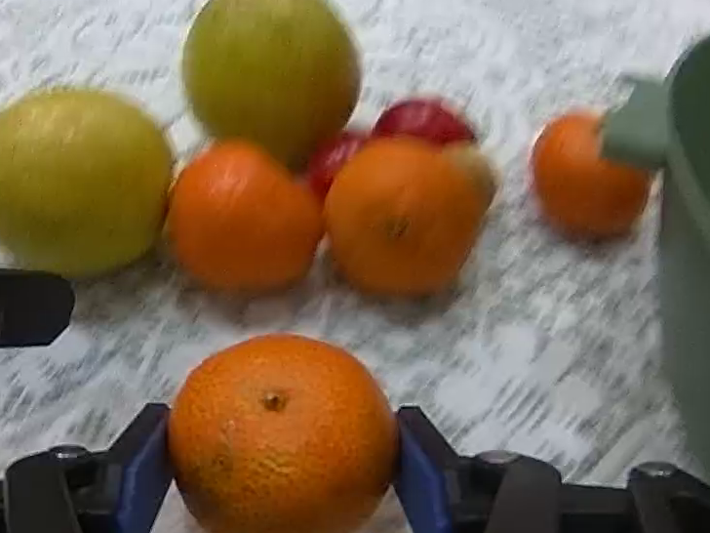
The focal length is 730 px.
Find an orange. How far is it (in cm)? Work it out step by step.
Position in the image: (244, 227)
Opposite edges: (178, 175), (306, 274)
Apparent span = √((306 − 178)² + (274 − 175)²) = 162 px
True span ≈ 4.7 cm
Distance from the camera = focal length × true span ÷ apparent span = 730 × 4.7 ÷ 162 = 21.2 cm
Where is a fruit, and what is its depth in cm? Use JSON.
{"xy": [282, 434], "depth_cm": 11.9}
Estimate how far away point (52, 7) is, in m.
0.41
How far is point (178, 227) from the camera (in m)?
0.21
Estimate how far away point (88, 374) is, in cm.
20.5
